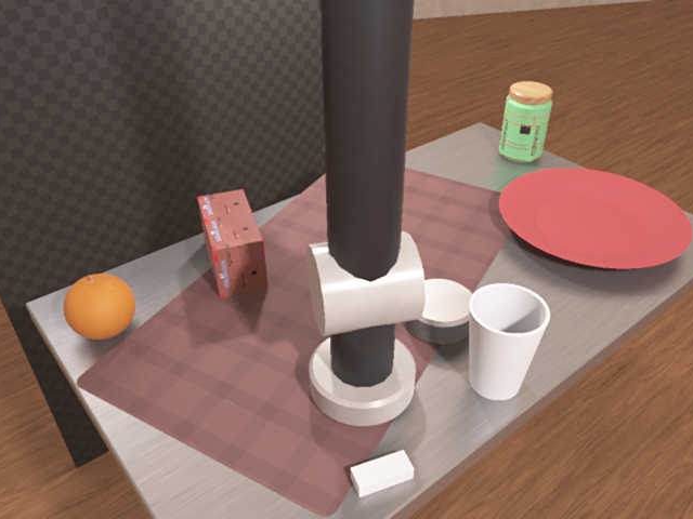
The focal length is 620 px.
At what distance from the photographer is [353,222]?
50.5 cm

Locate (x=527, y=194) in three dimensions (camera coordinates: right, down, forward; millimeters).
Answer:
(282, -102, 963)

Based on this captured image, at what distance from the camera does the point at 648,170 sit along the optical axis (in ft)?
7.87

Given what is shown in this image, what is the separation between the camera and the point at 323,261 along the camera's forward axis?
542 mm

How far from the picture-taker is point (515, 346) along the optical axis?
0.59m

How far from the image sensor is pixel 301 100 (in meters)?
1.26

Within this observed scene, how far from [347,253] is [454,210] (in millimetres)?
459

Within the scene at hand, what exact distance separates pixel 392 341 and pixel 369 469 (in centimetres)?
12.2

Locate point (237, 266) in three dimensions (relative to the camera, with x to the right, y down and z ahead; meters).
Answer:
(-0.135, 0.009, 0.767)

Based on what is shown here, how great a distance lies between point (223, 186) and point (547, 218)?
636 millimetres

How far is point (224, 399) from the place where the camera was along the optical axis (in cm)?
65.6

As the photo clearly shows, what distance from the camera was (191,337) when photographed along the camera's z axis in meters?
0.73

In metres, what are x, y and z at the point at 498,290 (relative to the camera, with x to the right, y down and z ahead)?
(0.158, 0.032, 0.644)

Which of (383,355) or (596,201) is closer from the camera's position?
(383,355)

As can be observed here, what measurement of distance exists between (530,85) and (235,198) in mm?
539

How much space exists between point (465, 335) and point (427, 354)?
0.05m

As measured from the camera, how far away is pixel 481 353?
618 millimetres

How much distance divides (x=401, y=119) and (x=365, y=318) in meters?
0.18

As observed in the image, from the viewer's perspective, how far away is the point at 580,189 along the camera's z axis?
0.98 m
